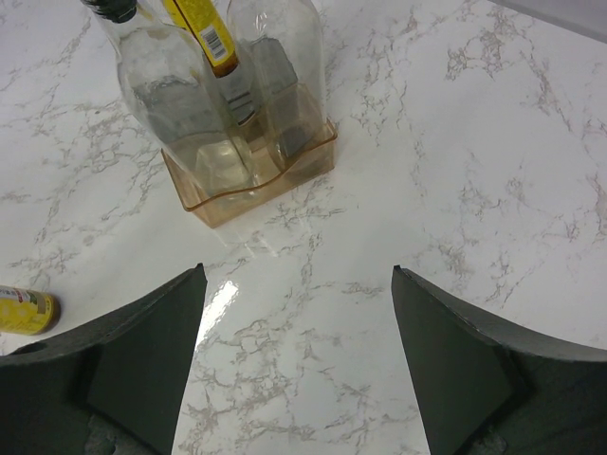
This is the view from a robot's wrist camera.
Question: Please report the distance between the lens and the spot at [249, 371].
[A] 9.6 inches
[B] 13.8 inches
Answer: [B]

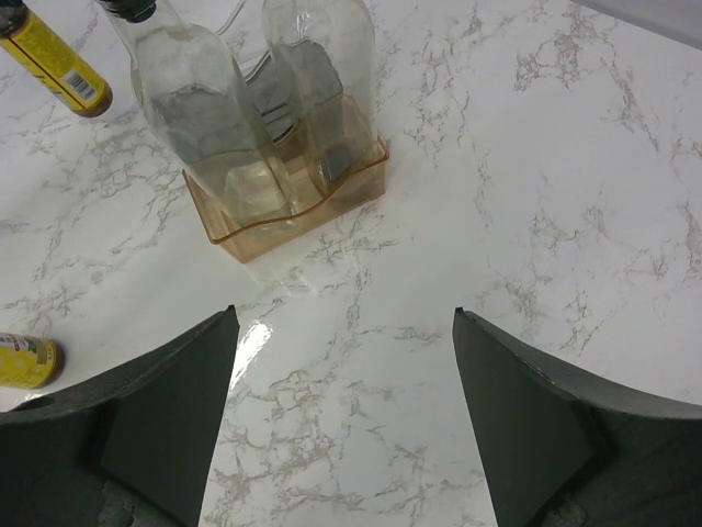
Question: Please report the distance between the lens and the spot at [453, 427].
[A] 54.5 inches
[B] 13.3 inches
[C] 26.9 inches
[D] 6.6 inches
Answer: [B]

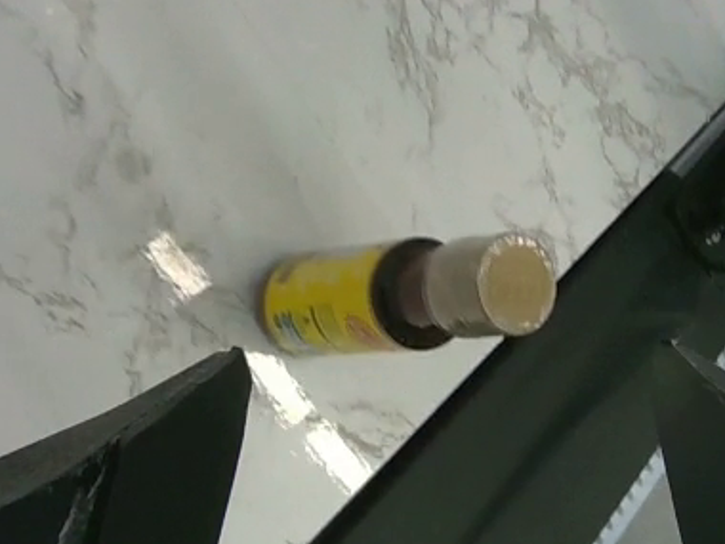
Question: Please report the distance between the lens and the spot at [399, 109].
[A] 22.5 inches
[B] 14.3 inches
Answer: [B]

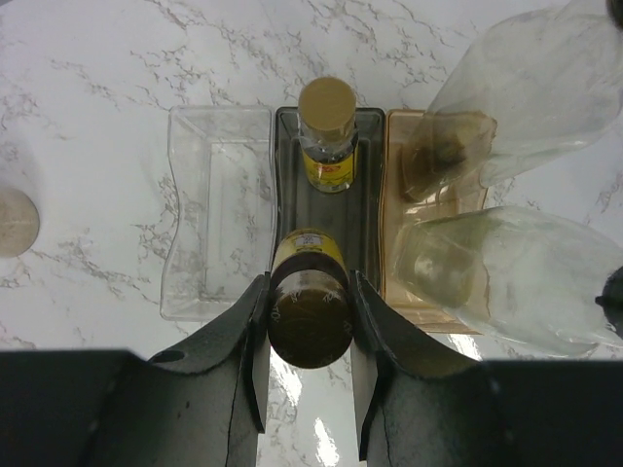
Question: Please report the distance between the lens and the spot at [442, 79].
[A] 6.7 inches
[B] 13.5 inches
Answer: [B]

